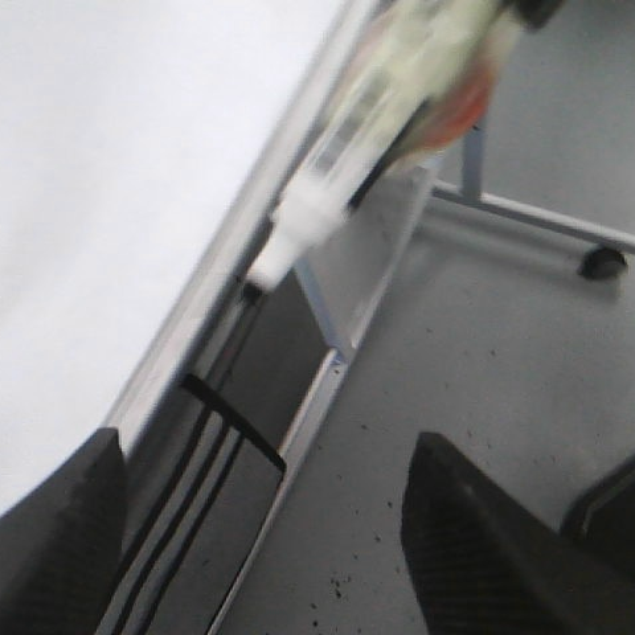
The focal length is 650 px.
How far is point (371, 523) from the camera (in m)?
1.049
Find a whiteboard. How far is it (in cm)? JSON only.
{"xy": [3, 263], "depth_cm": 28.6}
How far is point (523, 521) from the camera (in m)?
0.084
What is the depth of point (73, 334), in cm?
30.5
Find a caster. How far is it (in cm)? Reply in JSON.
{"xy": [603, 261], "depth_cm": 113.2}
